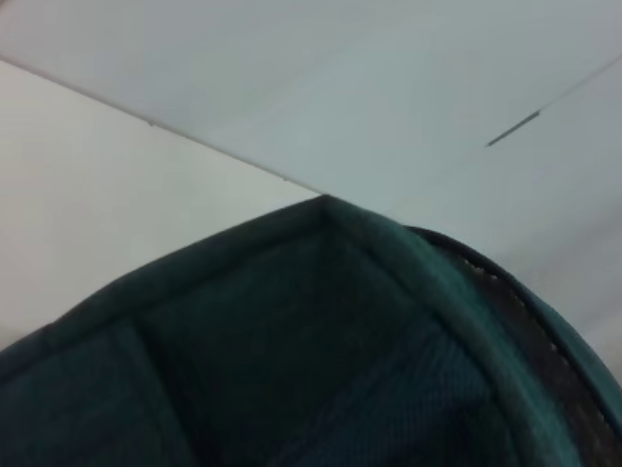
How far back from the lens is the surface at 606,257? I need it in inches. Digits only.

41.2

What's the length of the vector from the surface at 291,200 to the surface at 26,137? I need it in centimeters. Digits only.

22.7

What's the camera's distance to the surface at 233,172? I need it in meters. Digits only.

0.559

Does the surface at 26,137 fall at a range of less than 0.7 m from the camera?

Yes

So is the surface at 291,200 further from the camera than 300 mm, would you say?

Yes

